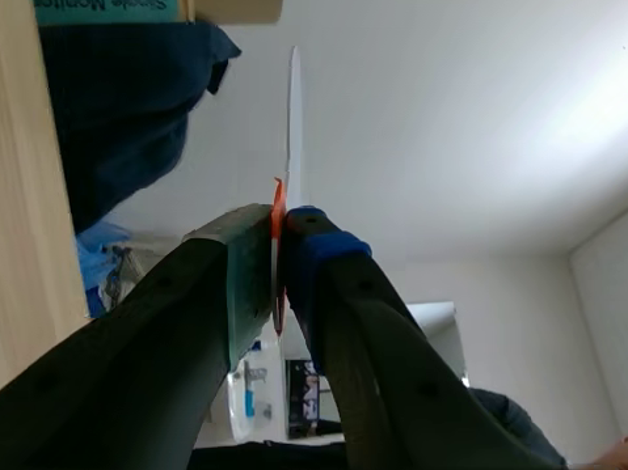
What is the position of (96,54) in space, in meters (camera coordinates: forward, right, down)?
(0.468, -0.201, -0.167)

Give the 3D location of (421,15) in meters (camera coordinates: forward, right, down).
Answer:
(1.082, 0.233, -0.479)

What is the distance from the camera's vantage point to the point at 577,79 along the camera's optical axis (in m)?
1.304

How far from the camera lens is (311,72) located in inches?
48.82

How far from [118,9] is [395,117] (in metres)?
1.041

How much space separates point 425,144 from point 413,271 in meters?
1.129

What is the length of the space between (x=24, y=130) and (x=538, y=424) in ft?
8.173

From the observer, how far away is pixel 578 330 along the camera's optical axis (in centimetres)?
244.0

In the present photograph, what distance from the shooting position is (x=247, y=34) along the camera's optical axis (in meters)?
1.114

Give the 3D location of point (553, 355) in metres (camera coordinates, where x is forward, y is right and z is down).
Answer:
(2.415, 1.139, 0.573)

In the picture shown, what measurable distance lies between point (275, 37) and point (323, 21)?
4.44 inches

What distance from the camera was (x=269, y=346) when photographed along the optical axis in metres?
2.492

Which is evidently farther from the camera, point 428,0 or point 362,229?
point 362,229

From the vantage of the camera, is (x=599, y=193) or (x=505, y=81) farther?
(x=599, y=193)

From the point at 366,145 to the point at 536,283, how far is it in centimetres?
144.7

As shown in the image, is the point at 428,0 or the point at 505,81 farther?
the point at 505,81

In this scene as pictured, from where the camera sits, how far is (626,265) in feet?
6.969

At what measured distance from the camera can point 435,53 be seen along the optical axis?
1.194m

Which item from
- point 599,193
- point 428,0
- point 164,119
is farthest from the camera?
point 599,193

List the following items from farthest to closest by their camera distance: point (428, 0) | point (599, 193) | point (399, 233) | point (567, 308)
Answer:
point (567, 308) → point (399, 233) → point (599, 193) → point (428, 0)

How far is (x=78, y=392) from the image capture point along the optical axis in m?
0.063

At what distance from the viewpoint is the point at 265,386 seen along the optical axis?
2.440m

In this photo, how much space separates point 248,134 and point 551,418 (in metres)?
1.907
